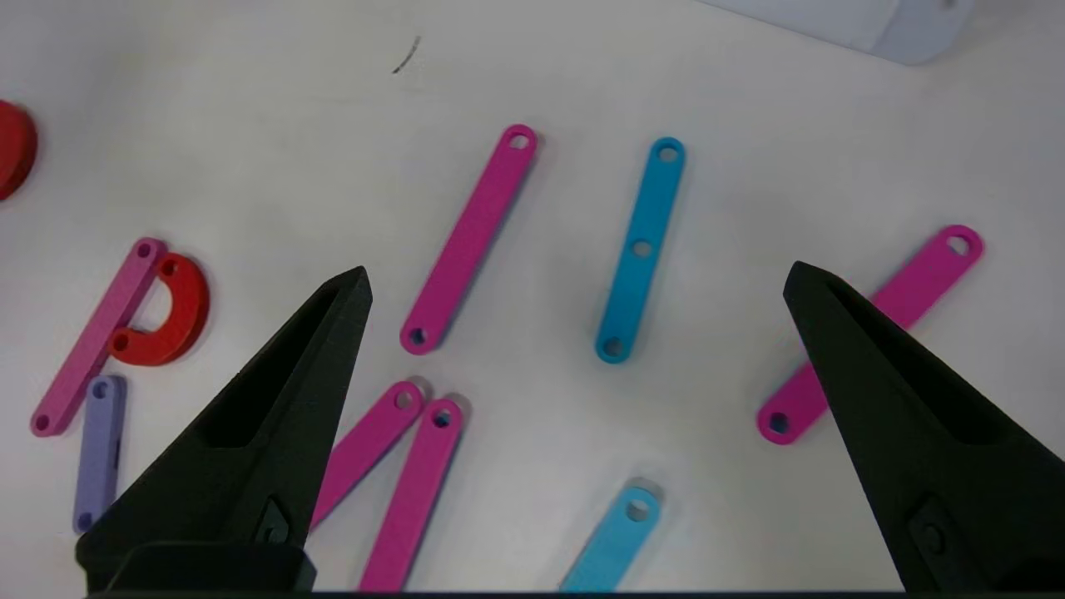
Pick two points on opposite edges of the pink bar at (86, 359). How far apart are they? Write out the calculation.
Physical span ~ 12.8 cm
Edges: (41, 436), (157, 240)
Span in the image = sqrt((157 - 41)**2 + (436 - 240)**2) = 228 px
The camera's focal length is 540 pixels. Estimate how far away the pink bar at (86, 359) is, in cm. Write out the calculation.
Depth = focal length * physical span / span in the image = 540 * 12.8 / 228 = 30.3 cm
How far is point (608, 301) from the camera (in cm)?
26.4
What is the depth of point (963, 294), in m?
0.25
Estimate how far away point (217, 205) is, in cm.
31.8
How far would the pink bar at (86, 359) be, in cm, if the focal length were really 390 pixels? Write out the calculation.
Depth = focal length * physical span / span in the image = 390 * 12.8 / 228 = 21.9 cm
